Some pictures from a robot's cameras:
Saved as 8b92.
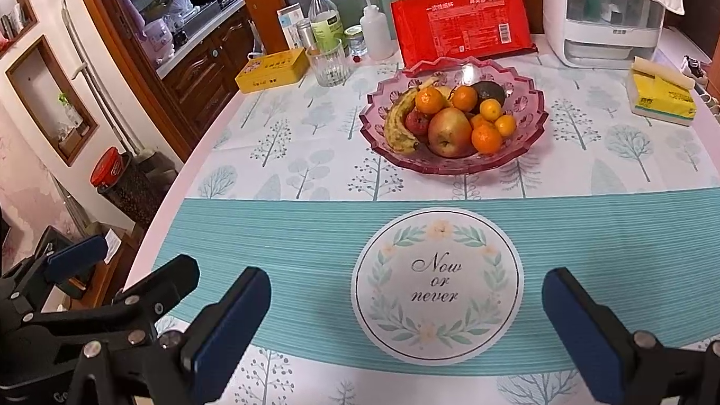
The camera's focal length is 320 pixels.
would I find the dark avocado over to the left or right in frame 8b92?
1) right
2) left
1) right
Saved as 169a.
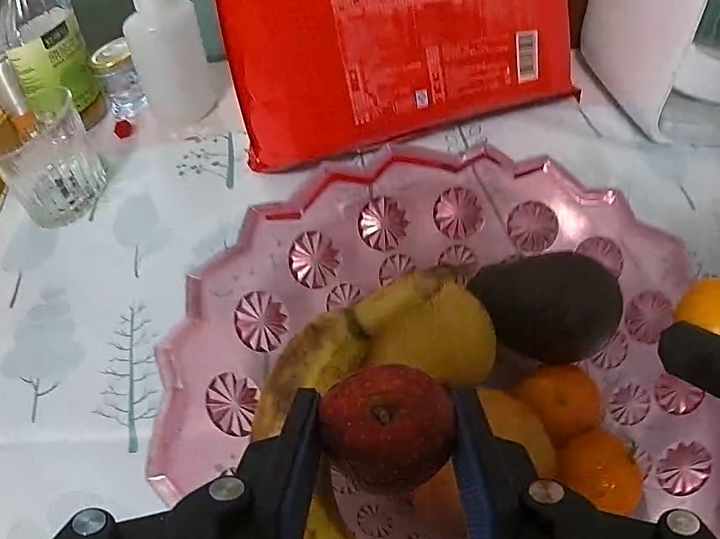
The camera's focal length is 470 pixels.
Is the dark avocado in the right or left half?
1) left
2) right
2) right
